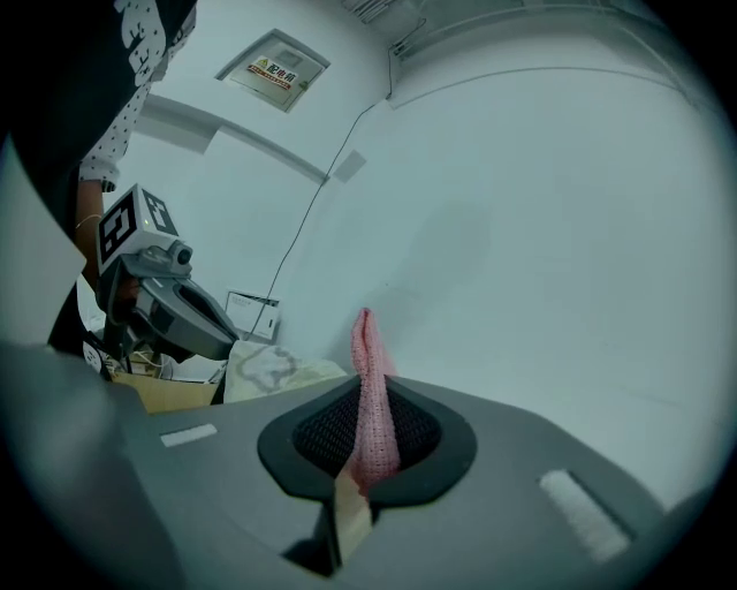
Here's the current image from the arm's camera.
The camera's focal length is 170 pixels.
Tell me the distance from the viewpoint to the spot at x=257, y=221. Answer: Approximately 78.4 cm.
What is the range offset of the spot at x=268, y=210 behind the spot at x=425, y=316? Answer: Approximately 33.4 cm.
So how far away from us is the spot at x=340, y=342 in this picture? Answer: Approximately 67.2 cm.
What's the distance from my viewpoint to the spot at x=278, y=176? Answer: Approximately 76.9 cm.
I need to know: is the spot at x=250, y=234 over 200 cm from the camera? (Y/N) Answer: N.
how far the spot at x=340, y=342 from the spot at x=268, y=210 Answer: Approximately 77.3 cm.
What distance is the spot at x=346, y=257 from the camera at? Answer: Approximately 77.4 cm.
